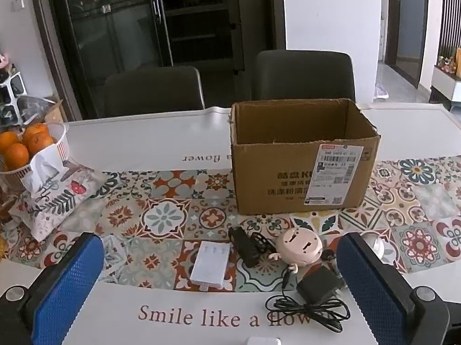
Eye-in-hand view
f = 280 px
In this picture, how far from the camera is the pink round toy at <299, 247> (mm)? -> Seen from the camera, the pink round toy at <299, 247> lies at a depth of 390 millimeters.
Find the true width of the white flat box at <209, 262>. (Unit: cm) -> Side to side, the width of the white flat box at <209, 262> is about 4.8 centimeters.
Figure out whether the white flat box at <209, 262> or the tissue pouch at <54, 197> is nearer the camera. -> When the tissue pouch at <54, 197> and the white flat box at <209, 262> are compared by distance to the camera, the closer is the white flat box.
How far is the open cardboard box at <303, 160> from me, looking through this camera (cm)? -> The z-distance from the camera to the open cardboard box at <303, 160> is 41.7 centimeters.
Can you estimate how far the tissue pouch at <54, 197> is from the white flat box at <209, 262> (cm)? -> The Euclidean distance from the white flat box at <209, 262> to the tissue pouch at <54, 197> measures 35.1 centimeters.
